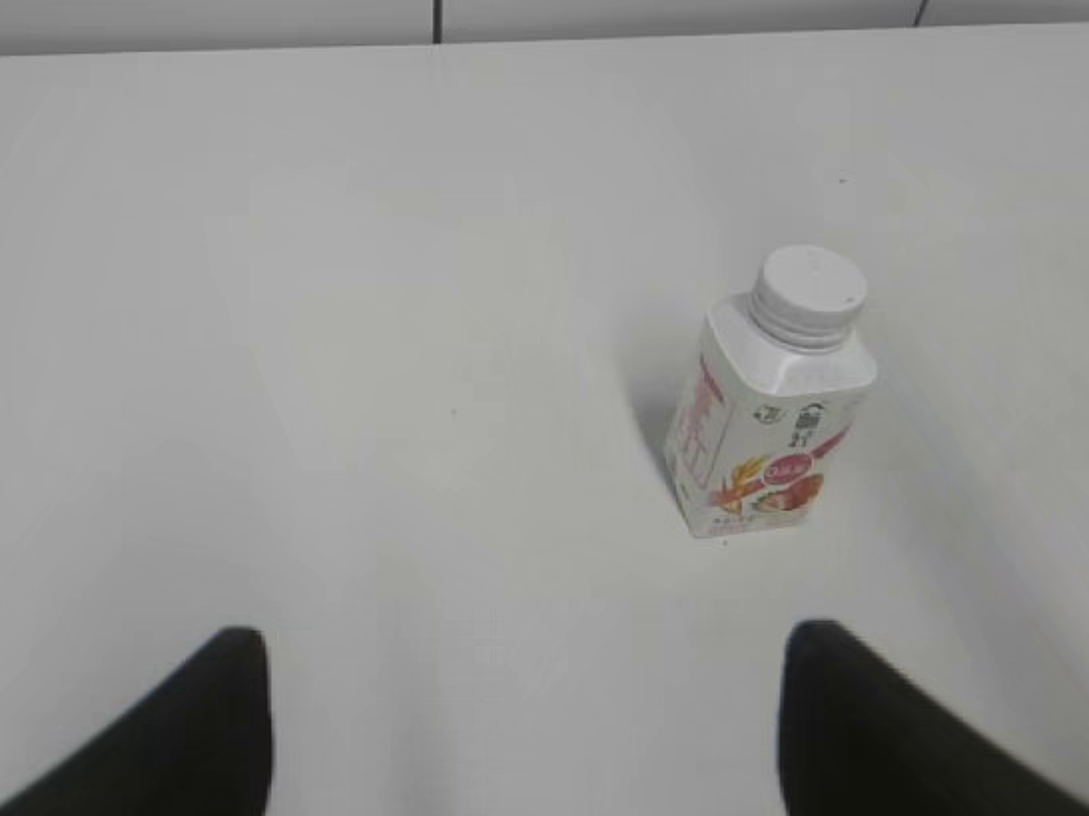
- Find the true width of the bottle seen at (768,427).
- 52 mm
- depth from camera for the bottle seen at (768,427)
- 313 mm
